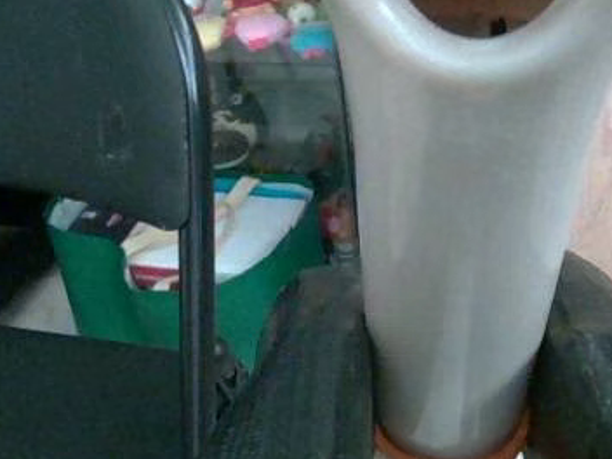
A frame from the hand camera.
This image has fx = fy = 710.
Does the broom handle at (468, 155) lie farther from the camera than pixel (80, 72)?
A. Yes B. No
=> B
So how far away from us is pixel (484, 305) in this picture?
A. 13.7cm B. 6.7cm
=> B
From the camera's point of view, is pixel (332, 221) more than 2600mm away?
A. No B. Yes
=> A
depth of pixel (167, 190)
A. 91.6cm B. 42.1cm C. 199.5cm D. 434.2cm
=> B
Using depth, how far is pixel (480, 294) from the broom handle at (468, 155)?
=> 1.5cm
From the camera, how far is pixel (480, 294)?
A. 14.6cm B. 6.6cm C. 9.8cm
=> B
